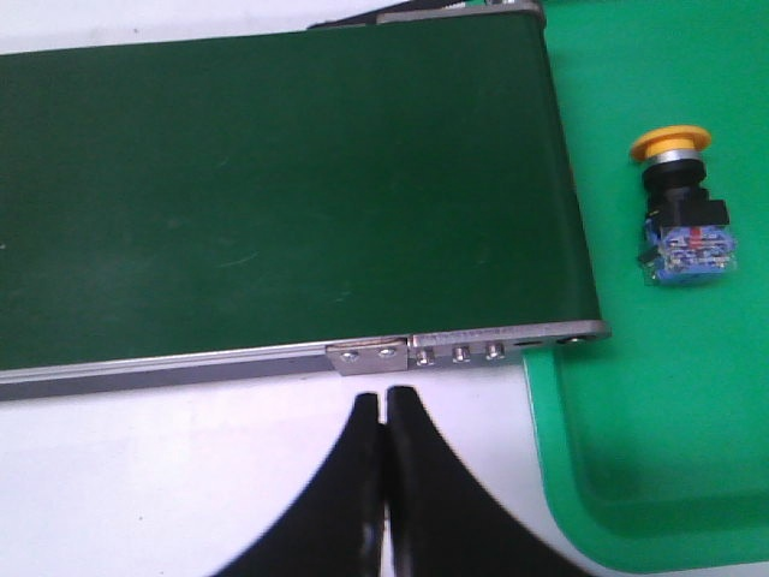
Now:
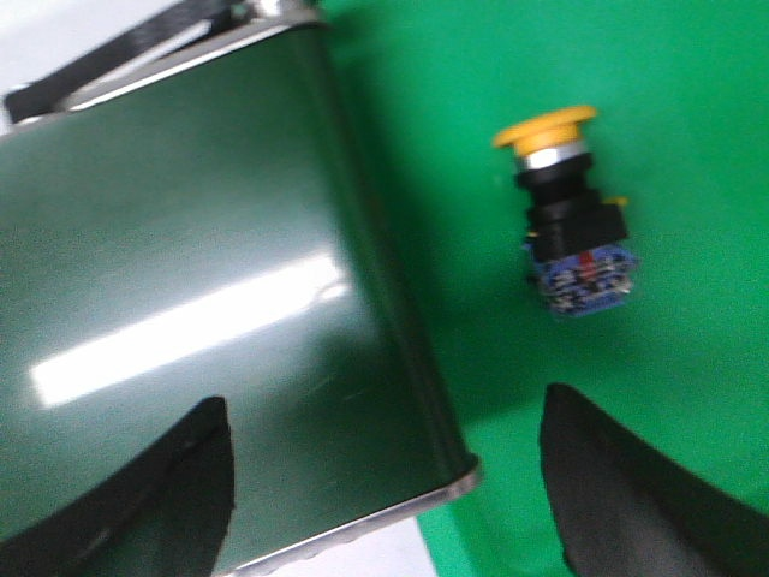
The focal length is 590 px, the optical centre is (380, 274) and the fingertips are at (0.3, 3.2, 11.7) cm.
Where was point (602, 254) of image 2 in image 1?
[708, 232]
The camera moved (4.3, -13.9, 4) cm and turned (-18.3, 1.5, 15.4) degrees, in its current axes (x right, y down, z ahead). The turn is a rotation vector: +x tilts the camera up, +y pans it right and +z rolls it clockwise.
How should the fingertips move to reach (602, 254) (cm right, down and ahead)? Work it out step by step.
In image 1: (708, 232)
Lens distortion: small
With the camera's turn undone = (708, 232) rotated by (18.3, -1.5, -15.4) degrees = (669, -60)
Parallax in y = -60 - 254 = -314 px
Pixels from centre = -60 - 274 = -334 px
Depth = (focal length × move down - pixels from centre × move ahead) / parallax = (590 × (-13.9) - (-334) × 4) / (-314) = (-8201 - (-1336)) / (-314) = -6865 / (-314) = 21.9 cm
Right of the camera = (x - centre x) × depth / focal length = (602 - 380) × 21.9 / 590 = 8.2 cm
Down from the camera = (y - centre y) × depth / focal length = (254 - 274) × 21.9 / 590 = -0.7 cm
Offset = (right, down, depth) - fingertips = (8.2, -0.7, 21.9) - (0.3, 3.2, 11.7) = (7.9, -3.9, 10.2) cm
If I closed now, would that point be between the fingertips? no
